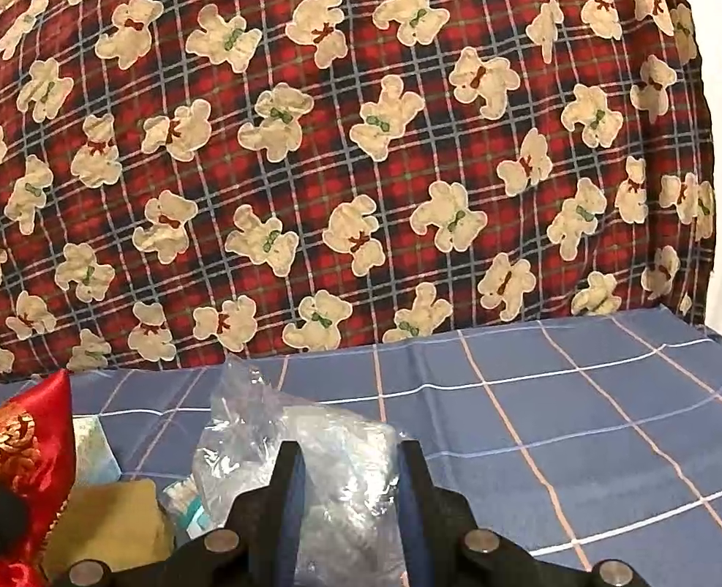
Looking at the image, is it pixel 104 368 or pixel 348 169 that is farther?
pixel 104 368

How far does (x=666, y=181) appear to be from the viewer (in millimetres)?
404

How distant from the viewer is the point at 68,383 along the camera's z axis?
0.145 m

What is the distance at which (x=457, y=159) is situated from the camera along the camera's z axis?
41.7 centimetres

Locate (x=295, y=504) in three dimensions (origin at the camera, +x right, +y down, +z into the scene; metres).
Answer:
(-0.015, 0.049, 0.096)

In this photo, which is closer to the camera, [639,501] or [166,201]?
[639,501]

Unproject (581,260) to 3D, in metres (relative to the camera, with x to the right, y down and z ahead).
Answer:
(0.238, -0.040, 0.446)

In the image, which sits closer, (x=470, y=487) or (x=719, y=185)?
(x=470, y=487)

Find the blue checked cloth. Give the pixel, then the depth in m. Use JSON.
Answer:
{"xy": [671, 465], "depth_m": 0.216}

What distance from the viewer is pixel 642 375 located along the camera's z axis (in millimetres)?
325

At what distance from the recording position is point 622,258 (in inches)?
17.75

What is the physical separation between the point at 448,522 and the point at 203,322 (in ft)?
1.369

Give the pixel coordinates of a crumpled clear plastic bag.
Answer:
[327, 465]

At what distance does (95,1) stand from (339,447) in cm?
47.7

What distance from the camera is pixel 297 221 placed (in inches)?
17.02

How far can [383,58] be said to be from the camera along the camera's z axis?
1.281 ft

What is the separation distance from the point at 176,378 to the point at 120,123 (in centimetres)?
26.5

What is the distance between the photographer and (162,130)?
38.2 cm

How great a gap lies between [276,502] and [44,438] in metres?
0.104
